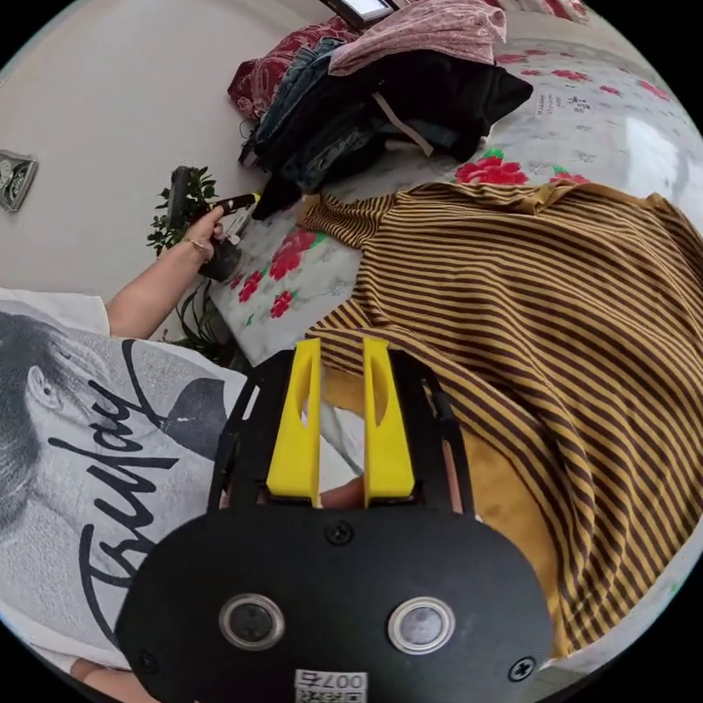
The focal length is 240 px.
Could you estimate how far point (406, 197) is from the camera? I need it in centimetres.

47.7 cm

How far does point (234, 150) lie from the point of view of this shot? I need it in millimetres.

1102 mm

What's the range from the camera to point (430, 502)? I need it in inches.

2.2 in

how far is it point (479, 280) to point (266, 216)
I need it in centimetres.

120.7 cm

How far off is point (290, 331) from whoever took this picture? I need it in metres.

0.562 m

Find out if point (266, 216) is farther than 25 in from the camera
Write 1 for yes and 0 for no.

1

